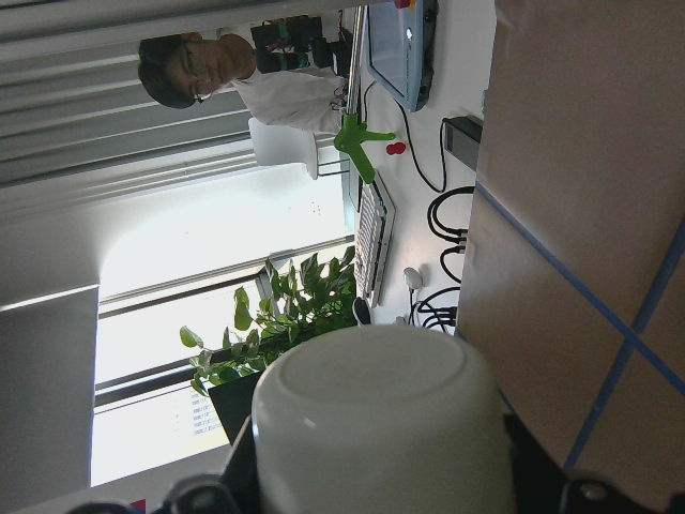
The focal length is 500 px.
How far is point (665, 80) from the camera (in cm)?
30.6
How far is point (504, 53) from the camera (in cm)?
44.9
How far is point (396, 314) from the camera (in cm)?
124.1
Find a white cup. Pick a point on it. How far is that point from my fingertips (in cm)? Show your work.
Where the fingertips would meet: pixel (381, 436), depth ≈ 16.0 cm
White cup: pixel (380, 427), depth ≈ 9.7 cm
Ahead = object depth − fingertip depth = 9.7 − 16.0 = -6.3 cm
Right of the fingertips ≈ -0.5 cm
Down from the fingertips ≈ -2.4 cm
Straight-line distance = √(ahead² + right² + down²) = √((-6.3)² + (-0.5)² + (-2.4)²) = 6.8 cm
